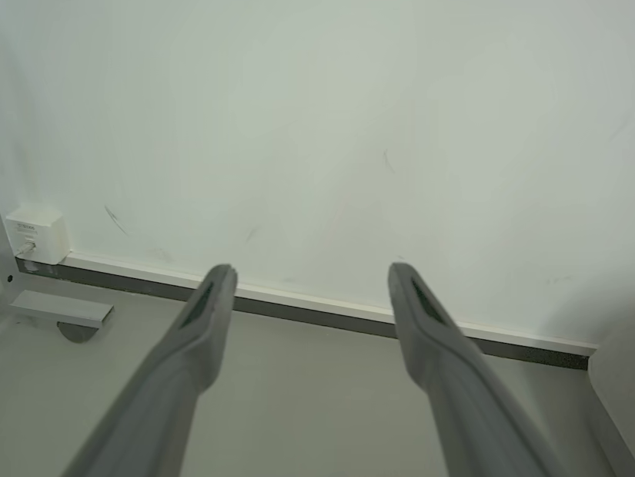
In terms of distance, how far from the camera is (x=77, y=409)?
0.553m

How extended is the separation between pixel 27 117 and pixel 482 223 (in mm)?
794

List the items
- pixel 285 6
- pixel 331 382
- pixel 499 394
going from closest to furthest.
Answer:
pixel 499 394 → pixel 285 6 → pixel 331 382

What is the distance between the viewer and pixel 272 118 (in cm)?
58.7

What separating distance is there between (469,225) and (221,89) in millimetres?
466

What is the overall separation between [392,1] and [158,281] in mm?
640

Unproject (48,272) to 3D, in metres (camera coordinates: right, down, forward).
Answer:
(-0.561, 0.071, 0.749)

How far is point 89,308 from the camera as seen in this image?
622mm

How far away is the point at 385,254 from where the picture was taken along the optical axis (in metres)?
0.702

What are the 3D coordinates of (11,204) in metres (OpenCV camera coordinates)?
(-0.594, -0.066, 0.693)

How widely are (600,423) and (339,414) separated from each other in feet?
1.404

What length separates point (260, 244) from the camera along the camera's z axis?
70.9 centimetres

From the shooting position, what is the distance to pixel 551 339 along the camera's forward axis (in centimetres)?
77.6

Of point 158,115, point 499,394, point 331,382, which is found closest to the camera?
point 499,394

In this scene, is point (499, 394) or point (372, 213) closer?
point (499, 394)

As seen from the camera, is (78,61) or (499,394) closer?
(499,394)

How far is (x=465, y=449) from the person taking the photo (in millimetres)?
63

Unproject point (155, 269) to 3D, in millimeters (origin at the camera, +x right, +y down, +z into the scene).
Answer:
(-332, 64, 751)

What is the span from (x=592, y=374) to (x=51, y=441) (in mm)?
863

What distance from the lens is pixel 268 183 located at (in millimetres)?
645

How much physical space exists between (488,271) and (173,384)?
723mm

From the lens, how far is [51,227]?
67.0cm

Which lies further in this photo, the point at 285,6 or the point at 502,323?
the point at 502,323
